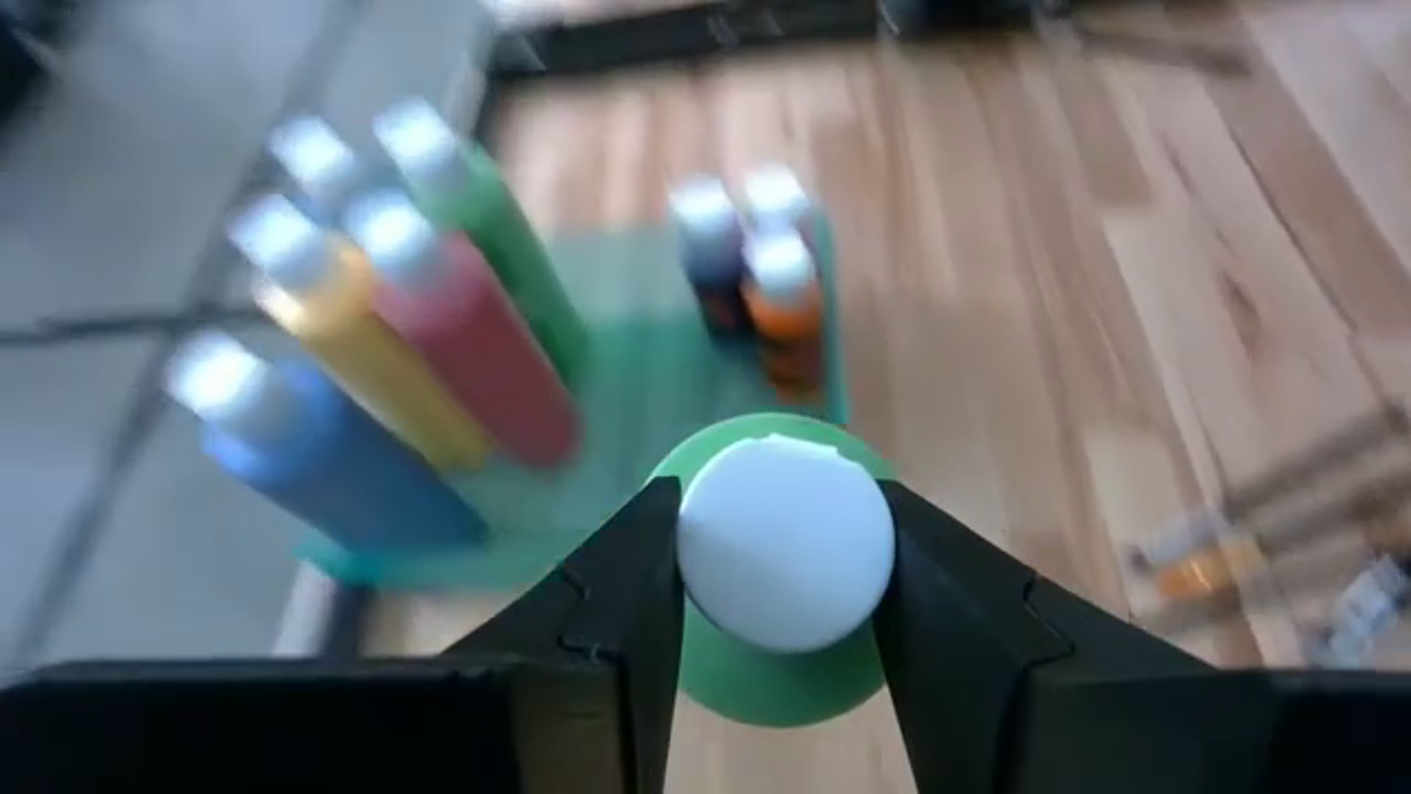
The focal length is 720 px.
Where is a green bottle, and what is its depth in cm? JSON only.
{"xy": [464, 197], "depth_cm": 31.4}
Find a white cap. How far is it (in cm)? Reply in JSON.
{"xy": [785, 532], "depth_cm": 9.1}
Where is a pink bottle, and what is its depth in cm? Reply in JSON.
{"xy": [444, 305], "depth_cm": 28.3}
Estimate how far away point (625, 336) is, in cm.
44.4
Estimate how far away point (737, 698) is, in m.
0.107
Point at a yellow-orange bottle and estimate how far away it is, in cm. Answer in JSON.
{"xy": [781, 285], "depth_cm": 31.7}
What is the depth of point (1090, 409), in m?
0.365
